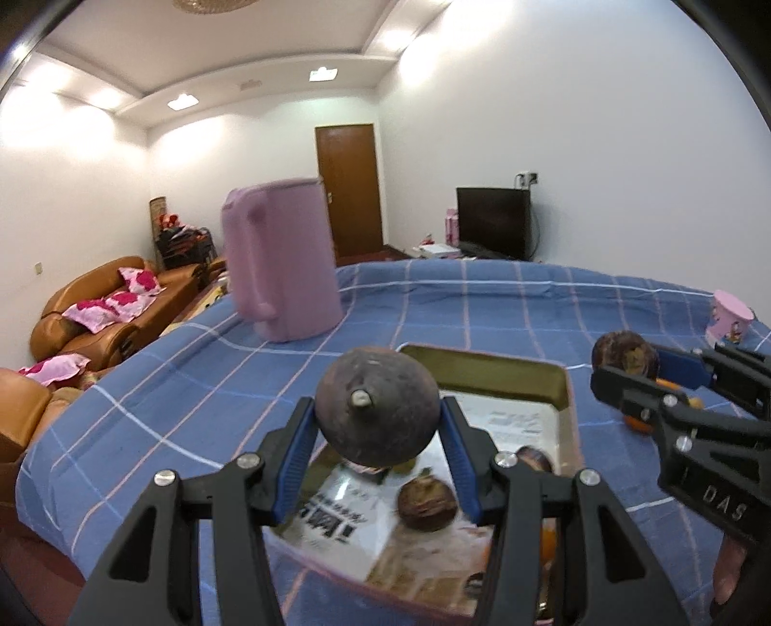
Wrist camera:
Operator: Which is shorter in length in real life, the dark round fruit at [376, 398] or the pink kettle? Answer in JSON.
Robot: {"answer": "dark round fruit"}
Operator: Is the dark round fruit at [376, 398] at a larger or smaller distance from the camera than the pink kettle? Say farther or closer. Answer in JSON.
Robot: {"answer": "closer"}
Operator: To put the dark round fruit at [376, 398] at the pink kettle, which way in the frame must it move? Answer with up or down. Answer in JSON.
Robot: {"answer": "up"}
